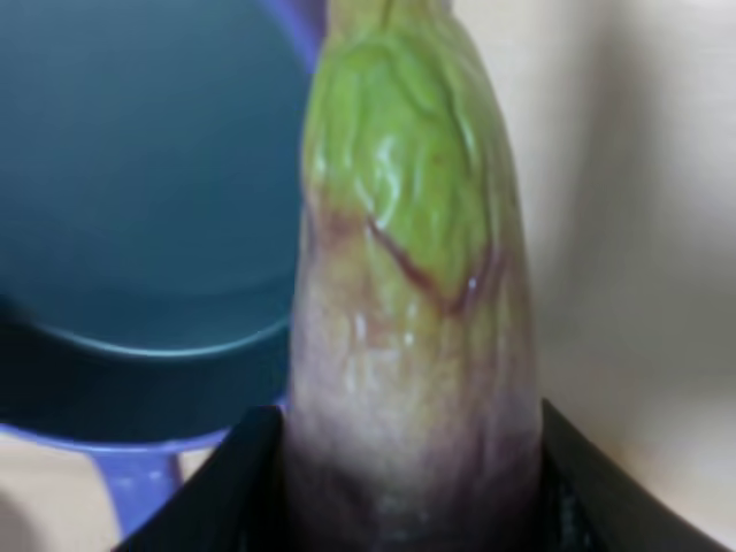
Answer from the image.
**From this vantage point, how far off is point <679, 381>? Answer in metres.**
Depth: 0.193 metres.

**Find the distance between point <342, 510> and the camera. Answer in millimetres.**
Estimated at 86 millimetres.

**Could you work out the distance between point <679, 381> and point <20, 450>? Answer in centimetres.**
The distance is about 20.9 centimetres.

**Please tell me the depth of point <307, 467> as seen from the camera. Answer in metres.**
I'd say 0.089 metres.

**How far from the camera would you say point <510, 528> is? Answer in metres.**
That's 0.089 metres.

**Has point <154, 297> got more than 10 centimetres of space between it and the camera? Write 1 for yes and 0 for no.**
1

